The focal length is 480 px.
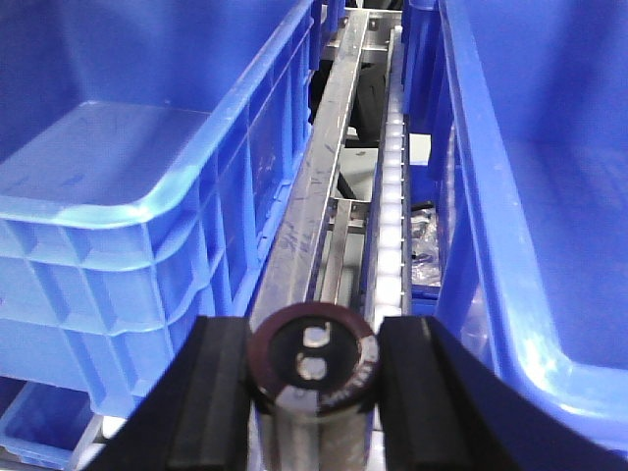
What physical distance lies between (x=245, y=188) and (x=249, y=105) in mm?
55

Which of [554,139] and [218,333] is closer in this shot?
[218,333]

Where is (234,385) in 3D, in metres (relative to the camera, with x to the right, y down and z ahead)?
(-0.014, 0.028, 0.087)

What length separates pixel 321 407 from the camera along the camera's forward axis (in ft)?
0.29

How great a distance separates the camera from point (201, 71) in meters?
0.61

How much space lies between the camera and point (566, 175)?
0.52m

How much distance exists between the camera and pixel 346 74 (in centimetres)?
70.1

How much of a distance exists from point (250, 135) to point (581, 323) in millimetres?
279

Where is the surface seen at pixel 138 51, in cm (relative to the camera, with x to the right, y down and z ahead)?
(-20.8, -20.5, 60.1)

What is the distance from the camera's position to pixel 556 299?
392mm

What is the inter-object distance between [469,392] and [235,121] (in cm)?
22.5

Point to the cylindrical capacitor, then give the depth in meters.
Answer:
(315,356), 0.097 meters

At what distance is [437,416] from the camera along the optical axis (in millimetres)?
83

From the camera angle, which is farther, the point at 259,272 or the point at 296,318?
the point at 259,272

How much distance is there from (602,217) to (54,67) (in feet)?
1.98

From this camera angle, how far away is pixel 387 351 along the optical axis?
99 mm

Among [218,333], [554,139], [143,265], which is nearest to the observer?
[218,333]

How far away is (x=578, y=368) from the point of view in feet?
0.40
